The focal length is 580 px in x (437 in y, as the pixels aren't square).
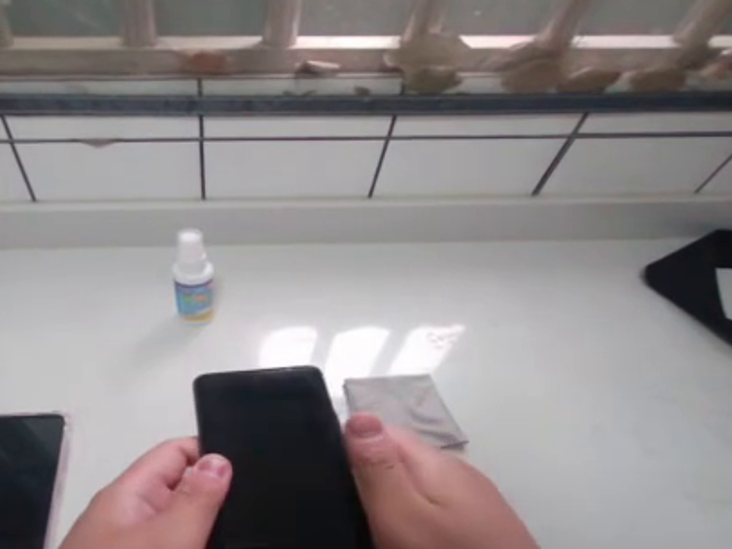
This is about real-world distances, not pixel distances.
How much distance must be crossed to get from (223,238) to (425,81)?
0.23 meters

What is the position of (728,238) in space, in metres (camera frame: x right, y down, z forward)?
(0.316, -0.042, 0.625)

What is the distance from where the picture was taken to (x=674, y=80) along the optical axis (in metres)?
0.49

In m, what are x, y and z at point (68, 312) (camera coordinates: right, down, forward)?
(-0.243, 0.042, 0.426)

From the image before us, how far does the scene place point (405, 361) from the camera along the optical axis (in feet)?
1.47

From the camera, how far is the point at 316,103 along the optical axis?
0.43 meters

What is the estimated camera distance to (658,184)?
60.7 centimetres

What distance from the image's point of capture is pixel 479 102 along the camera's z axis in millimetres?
470

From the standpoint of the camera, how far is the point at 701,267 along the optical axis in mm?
597

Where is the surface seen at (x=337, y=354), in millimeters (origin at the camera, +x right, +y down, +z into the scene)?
(-26, 81, 440)

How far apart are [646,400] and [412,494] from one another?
0.862 feet

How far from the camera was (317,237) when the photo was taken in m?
0.52

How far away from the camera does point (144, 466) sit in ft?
0.88

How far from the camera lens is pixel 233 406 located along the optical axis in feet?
1.01
